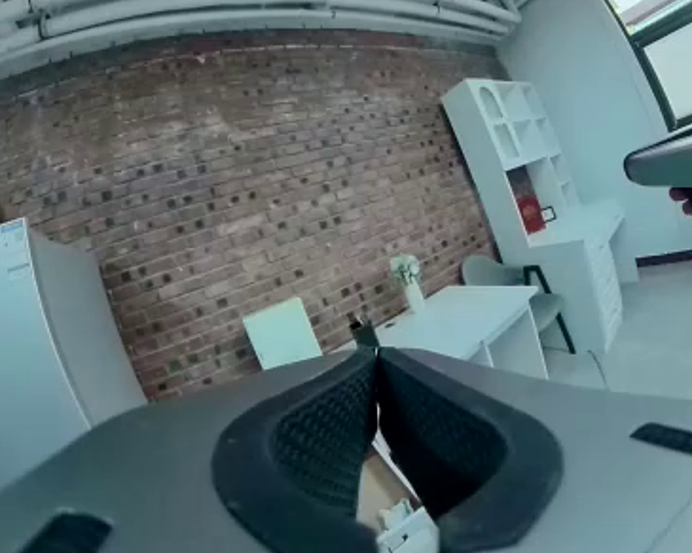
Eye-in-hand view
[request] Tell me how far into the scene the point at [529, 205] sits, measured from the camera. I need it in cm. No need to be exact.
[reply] 178 centimetres
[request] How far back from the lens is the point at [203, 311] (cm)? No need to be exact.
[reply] 117 centimetres
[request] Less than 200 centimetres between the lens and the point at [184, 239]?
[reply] Yes
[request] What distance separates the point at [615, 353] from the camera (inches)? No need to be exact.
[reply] 54 inches
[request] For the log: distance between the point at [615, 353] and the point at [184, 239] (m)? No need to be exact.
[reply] 2.41 metres
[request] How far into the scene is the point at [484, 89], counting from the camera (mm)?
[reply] 1506 millimetres
